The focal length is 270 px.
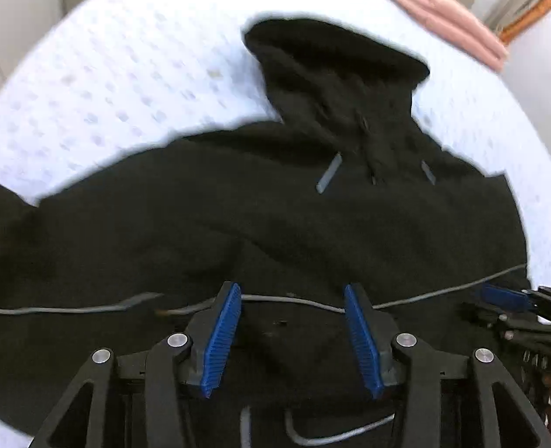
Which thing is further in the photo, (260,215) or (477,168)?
(477,168)

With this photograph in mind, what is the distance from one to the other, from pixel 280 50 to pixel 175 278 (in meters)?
0.292

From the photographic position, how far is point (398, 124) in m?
0.291

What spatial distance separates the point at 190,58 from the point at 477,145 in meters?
0.505

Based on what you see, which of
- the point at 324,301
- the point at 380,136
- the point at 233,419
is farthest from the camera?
the point at 380,136

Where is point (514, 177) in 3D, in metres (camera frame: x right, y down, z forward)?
(0.501, -0.094, 0.395)

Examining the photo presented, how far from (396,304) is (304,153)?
0.520 feet

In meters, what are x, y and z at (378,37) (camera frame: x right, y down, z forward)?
(0.229, -0.429, 0.476)

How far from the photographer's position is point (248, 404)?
5.91 inches

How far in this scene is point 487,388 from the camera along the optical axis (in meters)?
0.046

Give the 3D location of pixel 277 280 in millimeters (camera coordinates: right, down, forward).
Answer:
(1, 39, 187)

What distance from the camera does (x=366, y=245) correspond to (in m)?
0.218

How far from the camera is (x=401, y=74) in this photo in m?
0.324

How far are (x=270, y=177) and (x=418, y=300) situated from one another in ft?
0.560

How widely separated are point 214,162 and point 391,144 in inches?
7.61

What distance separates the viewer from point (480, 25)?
2.332 ft

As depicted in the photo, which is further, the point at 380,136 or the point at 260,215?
the point at 380,136

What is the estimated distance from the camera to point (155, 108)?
234mm

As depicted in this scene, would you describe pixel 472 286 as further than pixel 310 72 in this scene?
No

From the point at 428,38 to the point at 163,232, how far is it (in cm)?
100.5

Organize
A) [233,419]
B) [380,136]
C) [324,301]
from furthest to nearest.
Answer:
[380,136] → [324,301] → [233,419]

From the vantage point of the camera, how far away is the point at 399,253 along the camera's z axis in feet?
0.729

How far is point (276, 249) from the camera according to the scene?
0.198 metres
